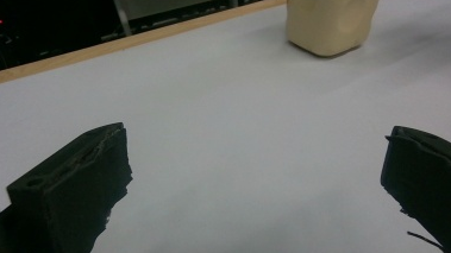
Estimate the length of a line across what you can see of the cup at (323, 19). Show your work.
True size ≈ 9.6 cm
Edge pixels: (287, 19), (371, 19)
Size in the image = 371 - 287 = 84 px
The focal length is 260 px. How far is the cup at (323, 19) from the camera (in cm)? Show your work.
Depth = focal length * true size / size in the image = 260 * 9.6 / 84 = 29.7 cm
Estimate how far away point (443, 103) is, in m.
0.24
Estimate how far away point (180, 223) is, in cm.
16.6
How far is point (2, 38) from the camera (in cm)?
125.6
